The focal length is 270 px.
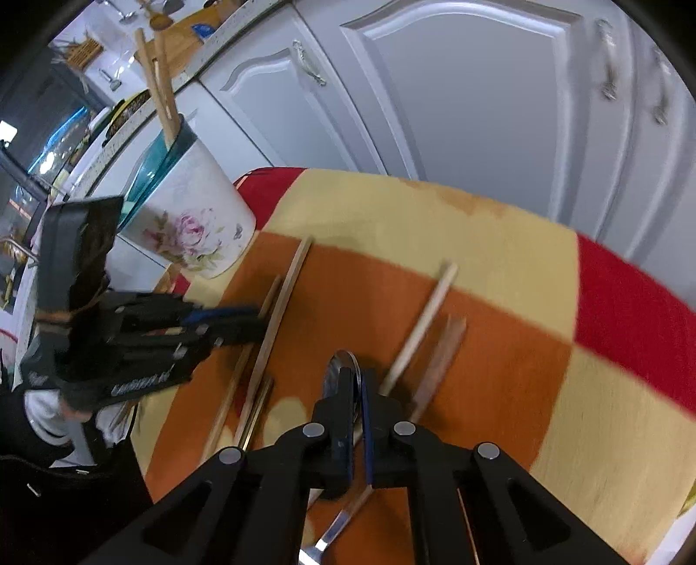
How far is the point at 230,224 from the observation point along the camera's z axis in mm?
225

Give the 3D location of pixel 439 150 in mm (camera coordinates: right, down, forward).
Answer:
(154, -276, 390)

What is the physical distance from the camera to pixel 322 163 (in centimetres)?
63.6

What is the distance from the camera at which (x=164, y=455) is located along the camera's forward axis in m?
0.18

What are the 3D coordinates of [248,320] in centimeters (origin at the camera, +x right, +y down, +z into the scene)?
(-7.0, 0.9, 17.4)

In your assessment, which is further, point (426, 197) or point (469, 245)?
point (426, 197)

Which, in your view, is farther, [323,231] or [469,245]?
[323,231]

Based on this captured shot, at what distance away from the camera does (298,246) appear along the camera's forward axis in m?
0.21

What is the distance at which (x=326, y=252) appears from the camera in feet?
0.64

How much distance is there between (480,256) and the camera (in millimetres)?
142

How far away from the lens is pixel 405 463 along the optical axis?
0.223 ft

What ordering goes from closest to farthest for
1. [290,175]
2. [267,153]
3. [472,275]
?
1. [472,275]
2. [290,175]
3. [267,153]

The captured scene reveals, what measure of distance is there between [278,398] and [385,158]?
512 mm

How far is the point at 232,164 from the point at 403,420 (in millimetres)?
858

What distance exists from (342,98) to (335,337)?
0.46 metres

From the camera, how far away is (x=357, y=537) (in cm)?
10.3

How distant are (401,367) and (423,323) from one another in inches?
1.02

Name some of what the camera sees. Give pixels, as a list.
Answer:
- spoon (333,376)
- counter (679,537)
